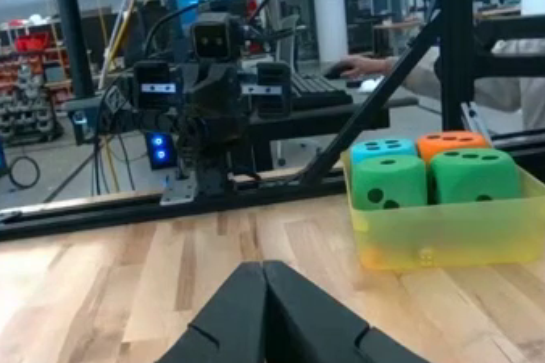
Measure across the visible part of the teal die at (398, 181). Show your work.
Real size ~ 7.9 cm
Edges: (352, 185), (426, 180)
Apparent size = sqrt((426 - 352)**2 + (185 - 180)**2) = 74 px
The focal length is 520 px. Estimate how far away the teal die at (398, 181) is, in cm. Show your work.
Distance from the camera = focal length * real size / apparent size = 520 * 7.9 / 74 = 55.5 cm
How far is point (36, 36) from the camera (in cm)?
511.2
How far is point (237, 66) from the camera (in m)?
0.609
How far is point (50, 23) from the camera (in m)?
5.153
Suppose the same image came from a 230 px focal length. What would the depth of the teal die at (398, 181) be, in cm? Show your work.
Distance from the camera = focal length * real size / apparent size = 230 * 7.9 / 74 = 24.6 cm
